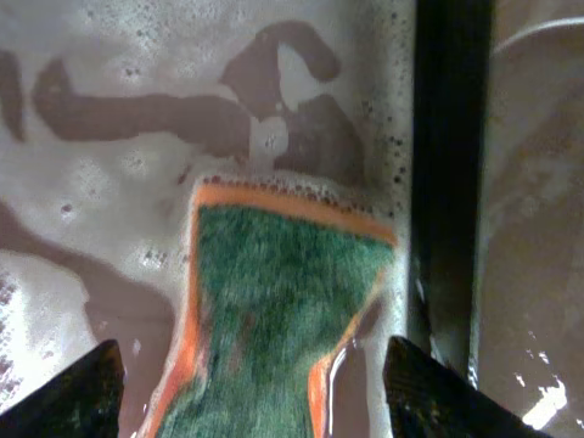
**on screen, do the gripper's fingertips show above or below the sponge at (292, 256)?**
below

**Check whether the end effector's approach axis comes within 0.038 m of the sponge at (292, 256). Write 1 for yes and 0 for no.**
1

